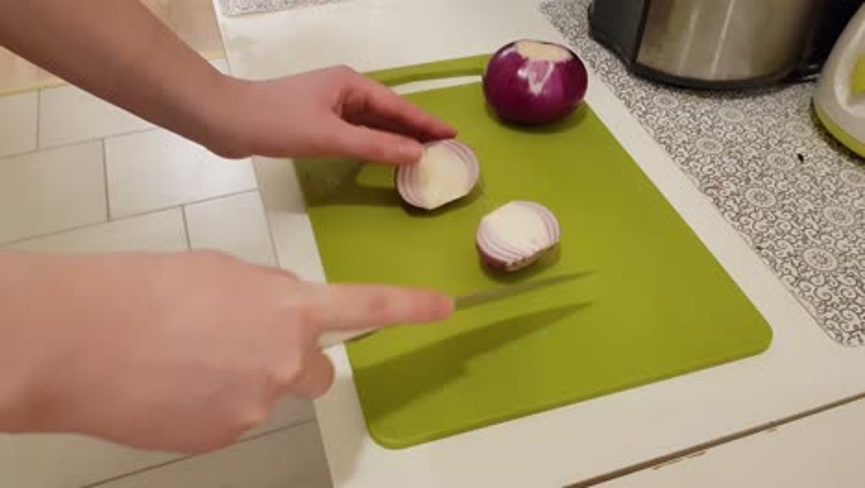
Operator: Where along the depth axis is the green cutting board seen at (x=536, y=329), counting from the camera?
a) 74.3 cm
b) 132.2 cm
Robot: a
